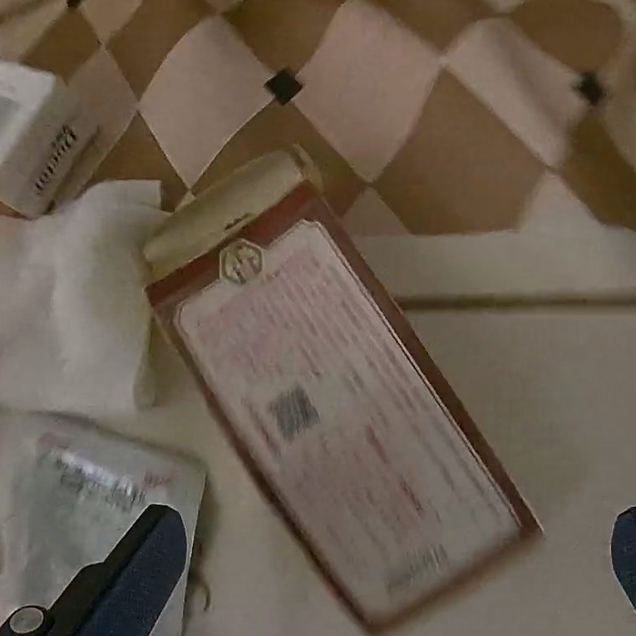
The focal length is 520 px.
I want to know how far the cardboard box @ [311, 367] is from the camera. Use inches. Tell me briefly. Maybe 5.2 in.
I want to know how far the white box @ [7, 126] is from the camera. Use inches. Tell me briefly. Maybe 5.1 in.
I want to know how far the checkered cloth @ [445, 93] is from the camera. Use inches. Tell me briefly. Maybe 6.1 in.
How wide is the cardboard box @ [311, 367] from the gripper's point of view (inches)? Answer in a sentence. I'd say 2.2 in.
Measure how far the white box @ [7, 126] and the checkered cloth @ [445, 93] are from each other. Use inches. Tell me briefly. Approximately 6.2 in.
